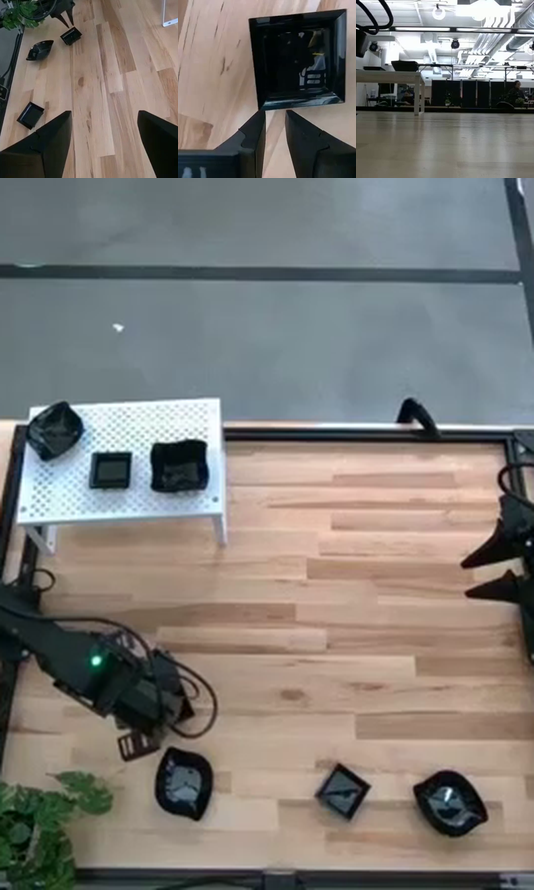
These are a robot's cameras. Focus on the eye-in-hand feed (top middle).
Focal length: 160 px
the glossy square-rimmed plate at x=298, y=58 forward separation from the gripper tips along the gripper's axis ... 1.8 centimetres.
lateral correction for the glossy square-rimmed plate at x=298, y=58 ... Right.
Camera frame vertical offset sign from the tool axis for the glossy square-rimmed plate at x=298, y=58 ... Up.
